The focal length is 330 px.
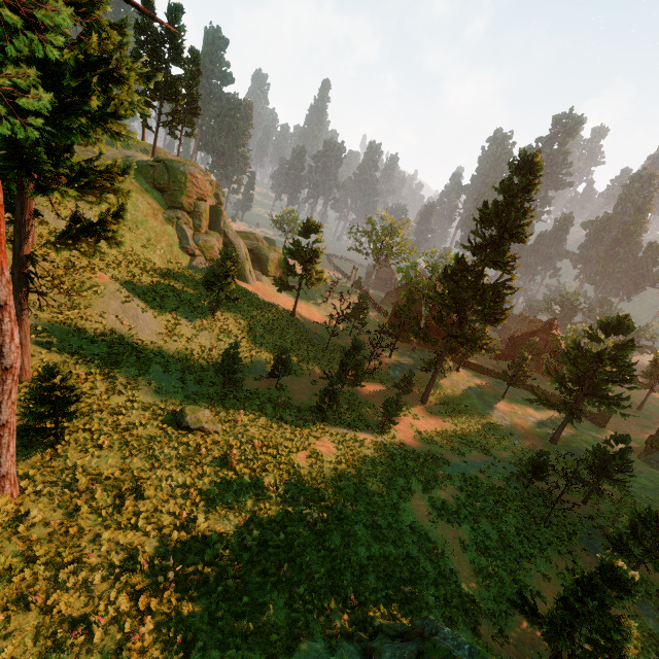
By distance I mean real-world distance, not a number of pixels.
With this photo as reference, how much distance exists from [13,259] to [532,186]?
32.8 m

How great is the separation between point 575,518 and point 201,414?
84.9 ft

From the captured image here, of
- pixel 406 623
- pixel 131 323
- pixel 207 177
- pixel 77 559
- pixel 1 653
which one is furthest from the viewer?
pixel 207 177

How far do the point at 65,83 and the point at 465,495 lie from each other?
28.0 metres

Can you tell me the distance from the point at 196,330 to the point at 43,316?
9.85m

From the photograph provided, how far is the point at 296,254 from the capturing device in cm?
3703

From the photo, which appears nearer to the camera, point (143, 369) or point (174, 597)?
point (174, 597)

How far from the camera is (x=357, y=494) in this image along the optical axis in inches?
710

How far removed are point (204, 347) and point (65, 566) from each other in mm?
18320

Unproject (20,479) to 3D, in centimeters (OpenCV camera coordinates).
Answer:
(-999, 484, 1064)

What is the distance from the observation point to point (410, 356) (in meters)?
44.0

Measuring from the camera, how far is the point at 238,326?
30797mm

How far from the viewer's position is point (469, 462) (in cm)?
2730

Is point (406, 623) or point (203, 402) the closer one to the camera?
point (406, 623)

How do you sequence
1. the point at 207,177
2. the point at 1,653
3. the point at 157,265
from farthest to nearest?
the point at 207,177 → the point at 157,265 → the point at 1,653

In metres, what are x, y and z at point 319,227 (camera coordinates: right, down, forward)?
(-1.04, -10.94, 35.19)

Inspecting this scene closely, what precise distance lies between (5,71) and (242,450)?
15496mm

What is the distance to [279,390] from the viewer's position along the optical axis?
26.5m

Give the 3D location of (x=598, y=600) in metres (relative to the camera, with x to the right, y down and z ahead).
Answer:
(9.61, 9.68, 11.76)

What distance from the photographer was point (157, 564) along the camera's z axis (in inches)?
375

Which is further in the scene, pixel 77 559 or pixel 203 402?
pixel 203 402

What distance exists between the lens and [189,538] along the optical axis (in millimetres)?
11125

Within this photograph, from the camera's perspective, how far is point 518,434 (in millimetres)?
34031
